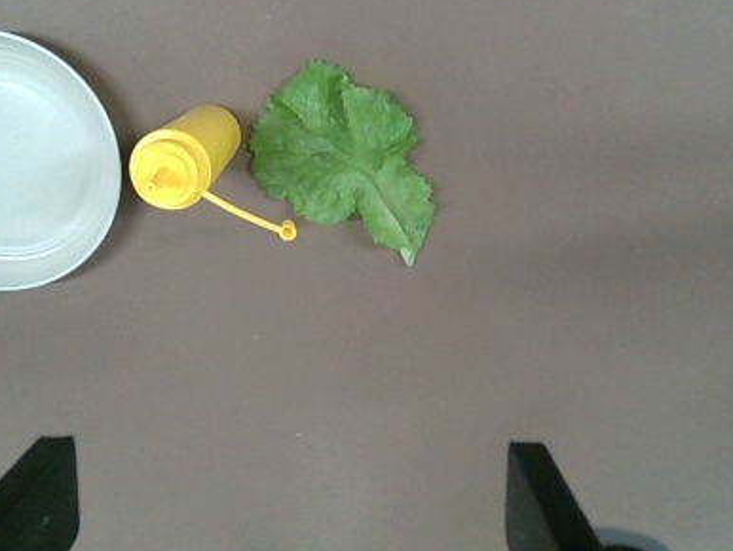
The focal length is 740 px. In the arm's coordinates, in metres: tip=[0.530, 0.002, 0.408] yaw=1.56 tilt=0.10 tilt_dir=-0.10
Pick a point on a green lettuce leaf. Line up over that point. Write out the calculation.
Green lettuce leaf: pixel (331, 139)
Where the gripper would land: (331, 157)
Error right in the image ≈ 0.000 m
Error up in the image ≈ 0.014 m
Image right, in the arm's axes = (cos(yaw), sin(yaw)) = (cos(1.56), sin(1.56)) = (0.011, 1.000)
Image up, in the arm's axes = (-sin(yaw), cos(yaw)) = (-1.000, 0.011)
Move = error right * image right + error up * image up = 0.000 * (0.011, 1.000) + 0.014 * (-1.000, 0.011) = (-0.014, 0.000) m
New position = tip + move = (0.530, 0.002) + (-0.014, 0.000) = (0.516, 0.002) m
Length of the move = sqrt((-0.014)^2 + 0.000^2) = 0.014 m
Lined up to begin with (within 0.02 m)? 0.014 < 0.02, so yes
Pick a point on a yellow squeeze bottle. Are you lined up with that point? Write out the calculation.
Yellow squeeze bottle: pixel (175, 168)
Where the gripper would land: (331, 157)
Error right in the image ≈ -0.084 m
Error up in the image ≈ 0.019 m
Image right, in the arm's axes = (cos(yaw), sin(yaw)) = (cos(1.56), sin(1.56)) = (0.011, 1.000)
Image up, in the arm's axes = (-sin(yaw), cos(yaw)) = (-1.000, 0.011)
Move = error right * image right + error up * image up = -0.084 * (0.011, 1.000) + 0.019 * (-1.000, 0.011) = (-0.020, -0.084) m
New position = tip + move = (0.530, 0.002) + (-0.020, -0.084) = (0.510, -0.082) m
Length of the move = sqrt((-0.020)^2 + (-0.084)^2) = 0.086 m
Lined up (within 0.02 m)? 0.086 >= 0.02, so no
